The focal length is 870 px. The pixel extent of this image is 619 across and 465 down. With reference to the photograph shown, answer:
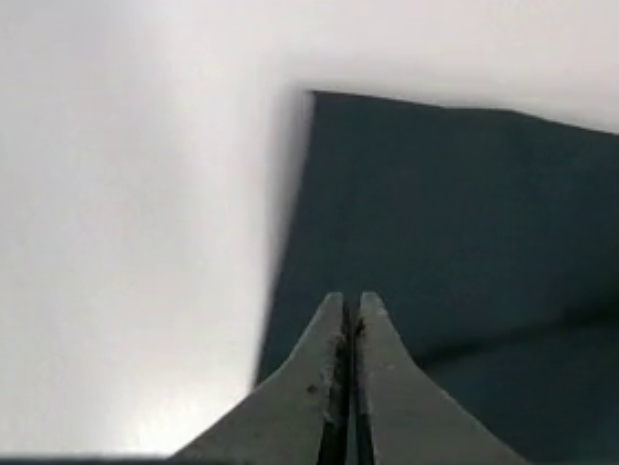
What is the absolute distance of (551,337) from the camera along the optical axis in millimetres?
343

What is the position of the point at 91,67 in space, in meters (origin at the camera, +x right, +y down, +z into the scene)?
(-0.081, -0.062, 0.324)

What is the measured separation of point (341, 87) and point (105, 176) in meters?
0.10

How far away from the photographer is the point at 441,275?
339 mm

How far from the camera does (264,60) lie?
1.111ft

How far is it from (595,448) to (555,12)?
18.8 centimetres

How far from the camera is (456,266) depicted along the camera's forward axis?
0.34 meters

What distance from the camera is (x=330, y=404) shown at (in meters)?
0.10

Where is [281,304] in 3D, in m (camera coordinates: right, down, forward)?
(-0.009, 0.028, 0.327)

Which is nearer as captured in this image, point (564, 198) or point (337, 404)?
point (337, 404)

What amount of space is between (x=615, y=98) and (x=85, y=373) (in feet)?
0.83

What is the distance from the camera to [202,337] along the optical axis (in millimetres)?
322

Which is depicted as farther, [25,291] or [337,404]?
[25,291]

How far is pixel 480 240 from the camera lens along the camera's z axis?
34.5 centimetres

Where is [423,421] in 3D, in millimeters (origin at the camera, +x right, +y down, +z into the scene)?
(12, 20, 89)

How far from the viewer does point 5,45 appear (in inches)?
12.53

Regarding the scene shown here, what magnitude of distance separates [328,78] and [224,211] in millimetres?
69

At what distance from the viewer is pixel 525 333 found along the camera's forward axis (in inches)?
13.49

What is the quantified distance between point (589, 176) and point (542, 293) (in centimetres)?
5.7

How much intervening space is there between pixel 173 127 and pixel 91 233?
50mm
